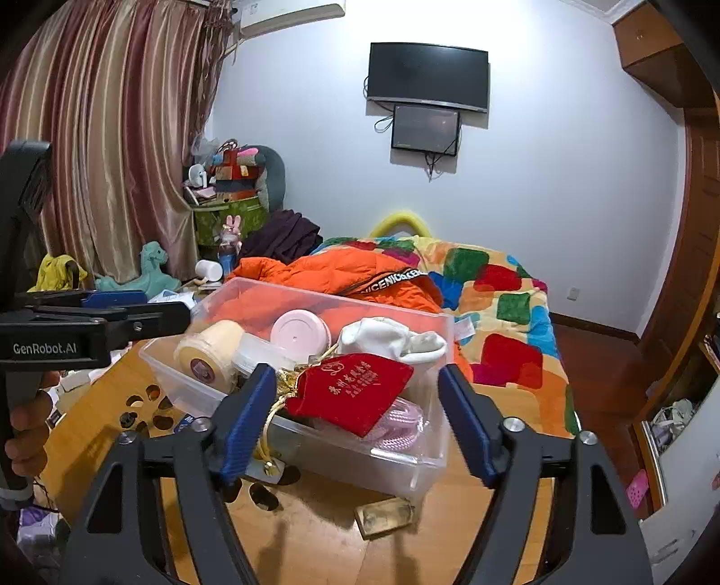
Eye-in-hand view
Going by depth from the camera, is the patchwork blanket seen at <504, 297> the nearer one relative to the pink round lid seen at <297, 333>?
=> No
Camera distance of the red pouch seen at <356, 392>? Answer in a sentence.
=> The distance between the lens and the red pouch seen at <356, 392> is 0.152 meters.
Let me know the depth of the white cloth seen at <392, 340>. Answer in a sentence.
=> The white cloth seen at <392, 340> is at a depth of 0.201 meters.
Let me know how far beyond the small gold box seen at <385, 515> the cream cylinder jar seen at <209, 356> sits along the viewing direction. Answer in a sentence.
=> Measured from the camera, the cream cylinder jar seen at <209, 356> sits behind the small gold box seen at <385, 515> by 0.062 meters.
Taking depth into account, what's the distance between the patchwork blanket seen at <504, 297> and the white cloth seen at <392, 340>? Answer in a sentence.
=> Going straight from the patchwork blanket seen at <504, 297> to the white cloth seen at <392, 340> covers 0.610 meters.
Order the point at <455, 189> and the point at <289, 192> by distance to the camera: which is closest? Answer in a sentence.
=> From the camera's viewpoint, the closer of the point at <455, 189> and the point at <289, 192> is the point at <455, 189>.
